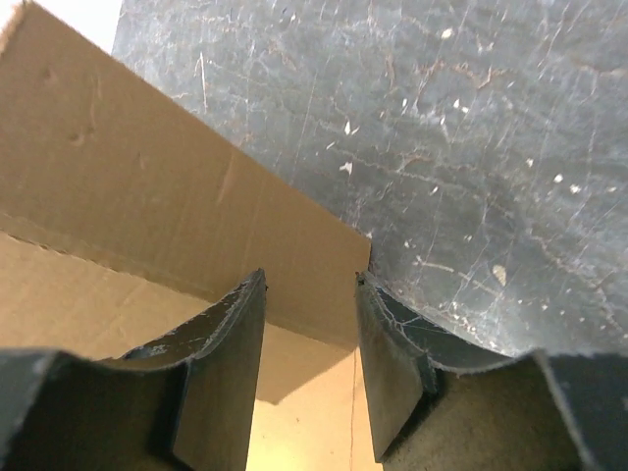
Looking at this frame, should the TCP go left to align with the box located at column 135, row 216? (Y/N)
Y
